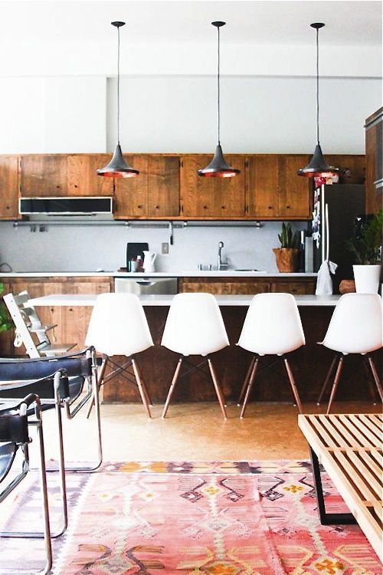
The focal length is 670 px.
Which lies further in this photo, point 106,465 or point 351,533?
point 106,465

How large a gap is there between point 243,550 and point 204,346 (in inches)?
83.1

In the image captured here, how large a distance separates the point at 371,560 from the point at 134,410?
263 centimetres

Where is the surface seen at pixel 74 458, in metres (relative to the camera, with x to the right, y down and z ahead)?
(-0.62, 0.90, 3.56)

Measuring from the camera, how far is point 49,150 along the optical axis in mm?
7648

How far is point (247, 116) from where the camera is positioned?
7898mm

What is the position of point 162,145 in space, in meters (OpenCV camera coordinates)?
(-0.34, -1.66, 7.86)

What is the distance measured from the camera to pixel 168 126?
788 centimetres

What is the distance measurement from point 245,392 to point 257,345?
0.58 metres

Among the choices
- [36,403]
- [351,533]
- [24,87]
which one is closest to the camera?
[36,403]

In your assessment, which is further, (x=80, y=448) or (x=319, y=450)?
(x=80, y=448)

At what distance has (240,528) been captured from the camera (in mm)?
2588

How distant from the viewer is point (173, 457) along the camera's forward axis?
142 inches

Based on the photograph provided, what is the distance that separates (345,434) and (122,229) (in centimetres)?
569

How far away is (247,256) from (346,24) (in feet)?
9.38

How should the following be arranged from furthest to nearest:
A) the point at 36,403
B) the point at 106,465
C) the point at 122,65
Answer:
the point at 122,65 > the point at 106,465 > the point at 36,403

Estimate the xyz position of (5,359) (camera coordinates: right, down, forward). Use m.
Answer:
(-0.83, 0.32, 3.03)

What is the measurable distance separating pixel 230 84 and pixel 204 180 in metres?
1.28

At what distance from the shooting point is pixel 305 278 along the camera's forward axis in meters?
7.29

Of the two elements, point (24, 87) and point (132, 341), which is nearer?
point (132, 341)

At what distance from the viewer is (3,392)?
2463mm

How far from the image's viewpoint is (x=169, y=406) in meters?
4.83

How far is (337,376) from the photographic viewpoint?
452cm
